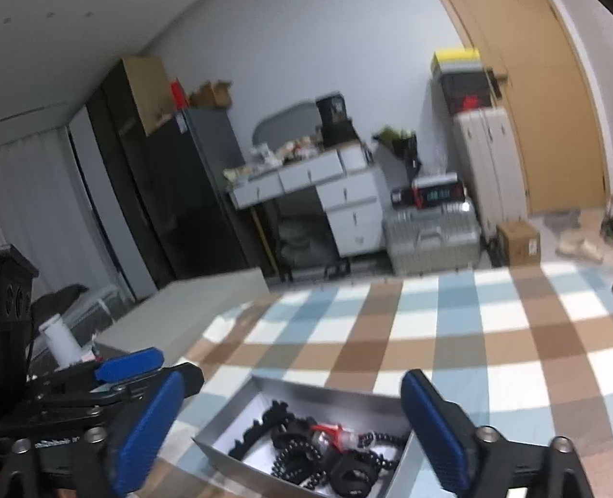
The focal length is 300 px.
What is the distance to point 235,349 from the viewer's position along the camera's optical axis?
0.478m

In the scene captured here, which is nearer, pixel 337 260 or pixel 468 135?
pixel 468 135

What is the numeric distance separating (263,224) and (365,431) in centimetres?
204.8

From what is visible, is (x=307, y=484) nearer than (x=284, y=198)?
Yes

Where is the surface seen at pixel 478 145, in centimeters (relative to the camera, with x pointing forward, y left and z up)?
(124.7, -85.4, 54.4)

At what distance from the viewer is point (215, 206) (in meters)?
2.027

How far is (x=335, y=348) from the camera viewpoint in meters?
0.397

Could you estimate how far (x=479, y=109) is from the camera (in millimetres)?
1273

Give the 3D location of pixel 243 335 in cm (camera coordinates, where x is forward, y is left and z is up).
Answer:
(51.6, 11.5, -15.7)

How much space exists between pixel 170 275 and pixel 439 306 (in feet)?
8.843

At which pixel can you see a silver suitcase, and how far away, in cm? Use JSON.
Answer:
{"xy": [430, 238], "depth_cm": 133.1}

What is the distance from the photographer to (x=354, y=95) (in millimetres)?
1849

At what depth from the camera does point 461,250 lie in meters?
1.277

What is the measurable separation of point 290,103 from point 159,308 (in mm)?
1838

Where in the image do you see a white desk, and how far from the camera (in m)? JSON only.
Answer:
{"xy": [333, 190], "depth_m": 1.705}

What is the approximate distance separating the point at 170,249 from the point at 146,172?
0.731 meters

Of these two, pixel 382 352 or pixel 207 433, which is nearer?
pixel 207 433

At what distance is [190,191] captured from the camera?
207.4 centimetres

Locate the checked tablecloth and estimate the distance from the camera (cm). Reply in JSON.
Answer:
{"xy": [478, 340], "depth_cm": 30.4}

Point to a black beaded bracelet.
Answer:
(299, 463)

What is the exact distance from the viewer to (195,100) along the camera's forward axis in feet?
6.956
